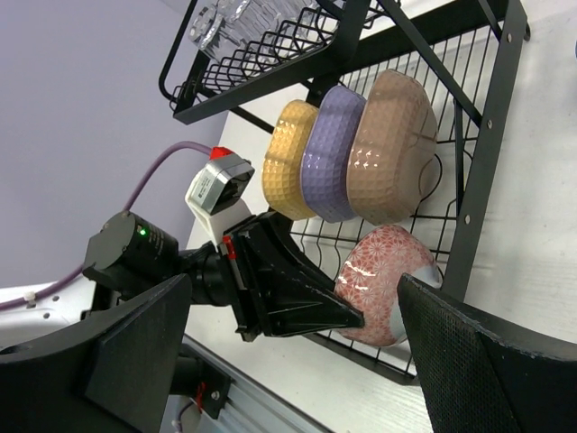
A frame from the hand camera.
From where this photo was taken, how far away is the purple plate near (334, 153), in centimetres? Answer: 35.1 centimetres.
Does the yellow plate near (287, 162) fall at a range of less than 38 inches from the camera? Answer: Yes
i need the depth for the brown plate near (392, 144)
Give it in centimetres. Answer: 30.5 centimetres from the camera.
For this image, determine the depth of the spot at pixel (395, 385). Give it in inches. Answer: 15.0 inches from the camera.
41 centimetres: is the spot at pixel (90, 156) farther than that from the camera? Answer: Yes
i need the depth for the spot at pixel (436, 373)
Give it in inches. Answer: Somewhere near 4.2 inches.
